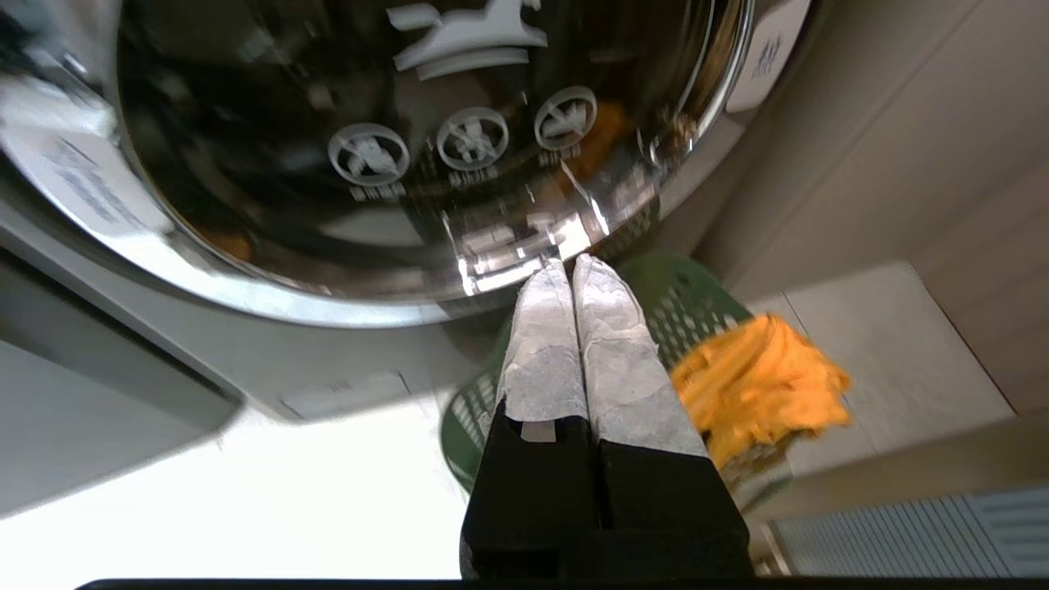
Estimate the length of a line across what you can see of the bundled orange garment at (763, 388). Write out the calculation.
Actual span ≈ 13.0 cm
Edges: (736, 328), (786, 436)
Span in pixels = √((786 − 736)² + (436 − 328)²) = 119 px
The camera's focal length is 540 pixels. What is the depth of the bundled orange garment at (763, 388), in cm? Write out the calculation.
Distance from the camera = focal length × actual span / span in pixels = 540 × 13.0 / 119 = 59.0 cm
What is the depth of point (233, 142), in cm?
31.6
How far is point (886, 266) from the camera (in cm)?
100.3
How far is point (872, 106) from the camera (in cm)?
50.6
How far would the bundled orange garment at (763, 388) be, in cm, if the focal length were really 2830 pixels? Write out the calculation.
Distance from the camera = focal length × actual span / span in pixels = 2830 × 13.0 / 119 = 309.2 cm
